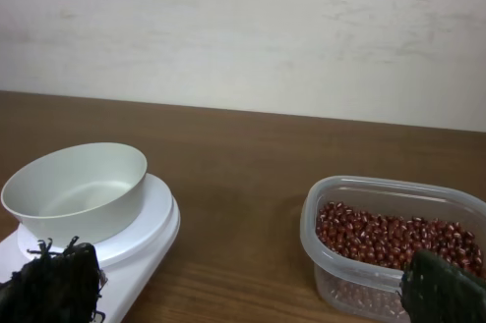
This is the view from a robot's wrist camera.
1. whats the distance to the scale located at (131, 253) from the gripper fingers
8.7 inches
